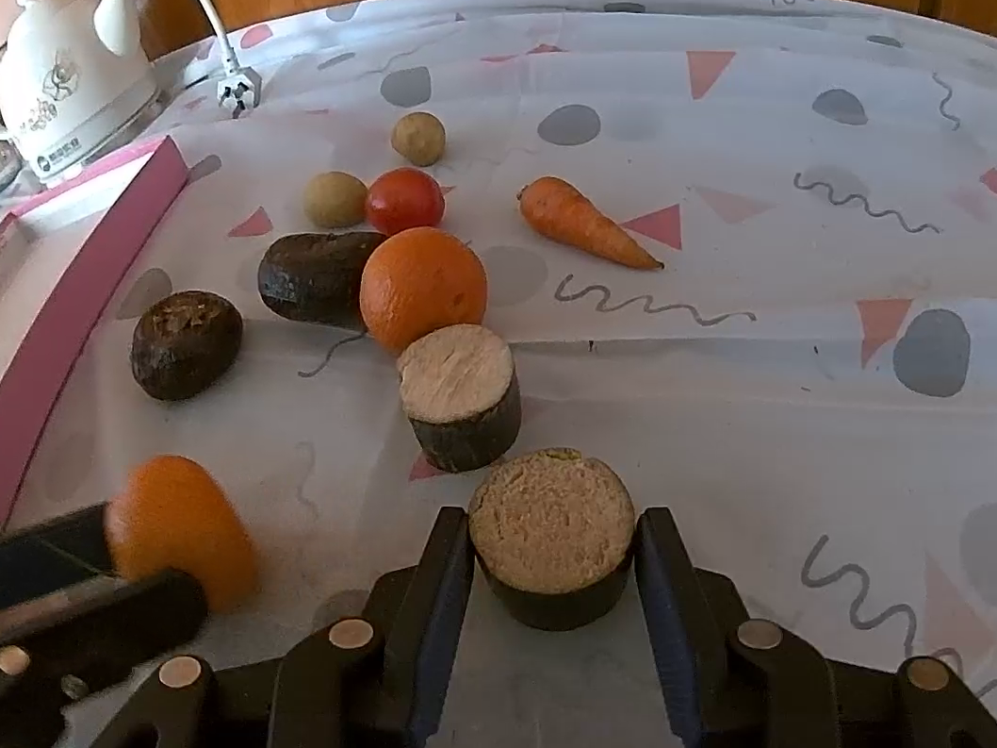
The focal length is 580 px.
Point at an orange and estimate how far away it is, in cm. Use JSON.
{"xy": [421, 283], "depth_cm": 15.9}
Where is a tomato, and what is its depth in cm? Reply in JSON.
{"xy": [405, 197], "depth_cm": 20.6}
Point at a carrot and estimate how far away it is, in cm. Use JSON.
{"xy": [552, 206], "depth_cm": 20.3}
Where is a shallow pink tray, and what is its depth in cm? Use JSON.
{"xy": [71, 231], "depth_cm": 27.8}
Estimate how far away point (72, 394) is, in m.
0.18
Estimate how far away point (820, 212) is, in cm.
21.0
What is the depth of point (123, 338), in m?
0.20
